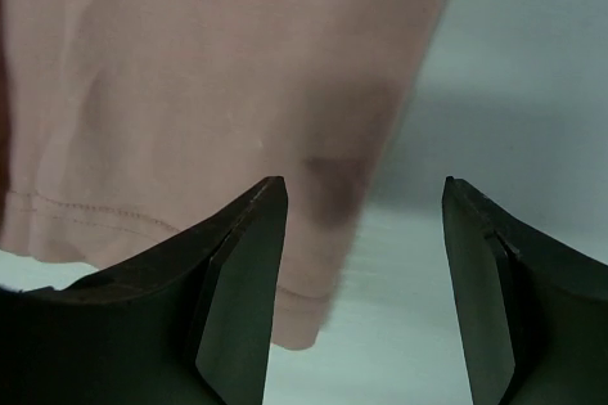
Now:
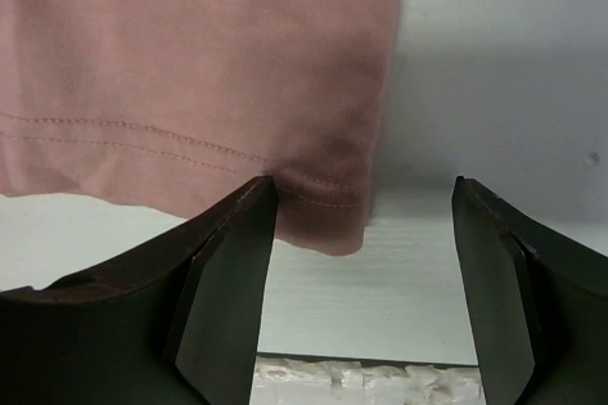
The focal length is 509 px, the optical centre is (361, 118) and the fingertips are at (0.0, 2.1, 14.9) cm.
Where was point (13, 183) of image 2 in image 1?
[31, 250]
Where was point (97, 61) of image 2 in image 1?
[130, 164]
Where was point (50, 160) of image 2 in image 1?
[69, 236]
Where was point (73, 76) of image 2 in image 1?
[108, 174]
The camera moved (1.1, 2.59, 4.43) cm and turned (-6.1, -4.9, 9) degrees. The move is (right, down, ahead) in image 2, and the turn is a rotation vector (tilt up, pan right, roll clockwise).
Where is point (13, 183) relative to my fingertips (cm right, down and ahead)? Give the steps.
Same point in image 1: (31, 250)
Lens distortion: small
With the camera's turn undone = (31, 250) rotated by (6.1, 4.9, -9) degrees = (115, 232)
Parallax in x = 115 − 13 = 102 px
Pixels from centre = 115 − 361 = -246 px
Depth = (focal length × move right − pixels from centre × move ahead) / parallax = (509 × 1.1 − (-246) × 4.43) / 102 = (559.9 − (-1089.78)) / 102 = 1649.68 / 102 = 16.2 cm
Right of the camera ≈ -11.3 cm
Down from the camera ≈ 2.1 cm
Offset = (right, down, depth) − fingertips = (-11.3, 2.1, 16.2) − (0.0, 2.1, 14.9) = (-11.3, 0.0, 1.3) cm
Between the fingers? no
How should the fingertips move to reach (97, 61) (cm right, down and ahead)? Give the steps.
Same point in image 1: (130, 164)
Lens distortion: small
With the camera's turn undone = (130, 164) rotated by (6.1, 4.9, -9) degrees = (187, 140)
Parallax in x = 187 − 97 = 90 px
Pixels from centre = 187 − 361 = -174 px
Depth = (focal length × move right − pixels from centre × move ahead) / parallax = (509 × 1.1 − (-174) × 4.43) / 90 = (559.9 − (-770.82)) / 90 = 1330.72 / 90 = 14.8 cm
Right of the camera = (x − centre x) × depth / focal length = (97 − 361) × 14.8 / 509 = -7.7 cm
Down from the camera = (y − centre y) × depth / focal length = (61 − 118) × 14.8 / 509 = -1.7 cm
Offset = (right, down, depth) − fingertips = (-7.7, -1.7, 14.8) − (0.0, 2.1, 14.9) = (-7.7, -3.8, -0.1) cm
Between the fingers? no
